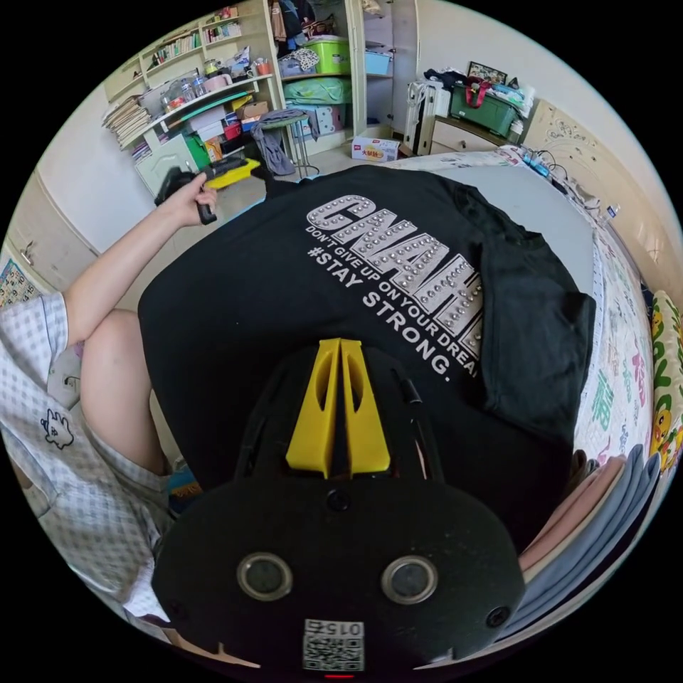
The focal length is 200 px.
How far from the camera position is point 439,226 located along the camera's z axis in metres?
0.267

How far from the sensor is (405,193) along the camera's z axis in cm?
30.3

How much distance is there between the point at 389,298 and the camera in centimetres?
22.1

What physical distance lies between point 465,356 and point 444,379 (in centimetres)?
3.8

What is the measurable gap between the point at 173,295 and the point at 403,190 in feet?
1.455

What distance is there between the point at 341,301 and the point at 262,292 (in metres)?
0.098

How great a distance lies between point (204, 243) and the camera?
0.274m

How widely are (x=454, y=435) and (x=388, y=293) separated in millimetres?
168

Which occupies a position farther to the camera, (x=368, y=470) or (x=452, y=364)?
(x=452, y=364)

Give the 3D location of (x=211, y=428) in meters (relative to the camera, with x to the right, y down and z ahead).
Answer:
(-0.143, 0.084, 0.182)

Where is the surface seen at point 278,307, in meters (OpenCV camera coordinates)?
(-0.076, -0.049, 0.223)

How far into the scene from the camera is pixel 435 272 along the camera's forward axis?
0.232 m

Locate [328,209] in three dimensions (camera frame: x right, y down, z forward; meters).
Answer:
(-0.027, -0.231, 0.286)

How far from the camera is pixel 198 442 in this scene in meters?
0.178

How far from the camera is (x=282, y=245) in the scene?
10.16 inches

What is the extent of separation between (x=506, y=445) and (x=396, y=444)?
19.4 centimetres

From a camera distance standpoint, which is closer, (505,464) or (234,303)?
(505,464)

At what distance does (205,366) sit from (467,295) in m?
0.328

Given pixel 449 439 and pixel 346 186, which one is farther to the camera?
pixel 346 186

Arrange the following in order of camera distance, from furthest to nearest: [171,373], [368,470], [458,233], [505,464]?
[458,233] > [171,373] > [505,464] > [368,470]

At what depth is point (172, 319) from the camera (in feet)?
0.742

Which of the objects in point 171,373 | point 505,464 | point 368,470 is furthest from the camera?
point 171,373

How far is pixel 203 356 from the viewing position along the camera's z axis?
0.679 ft
